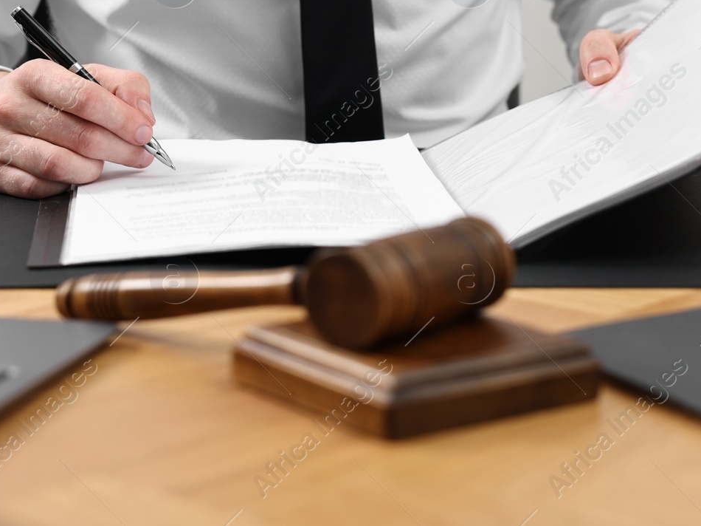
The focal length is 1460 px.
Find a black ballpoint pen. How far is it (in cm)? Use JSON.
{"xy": [68, 64], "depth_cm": 96.5}
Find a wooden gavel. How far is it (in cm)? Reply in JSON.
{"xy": [328, 284], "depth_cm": 60.1}
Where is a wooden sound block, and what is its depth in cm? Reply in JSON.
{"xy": [417, 374], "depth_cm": 57.5}
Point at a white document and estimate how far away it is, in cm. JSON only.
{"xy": [650, 110], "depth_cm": 83.1}
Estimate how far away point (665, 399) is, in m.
0.591
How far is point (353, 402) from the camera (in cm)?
57.8
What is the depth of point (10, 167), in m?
0.902
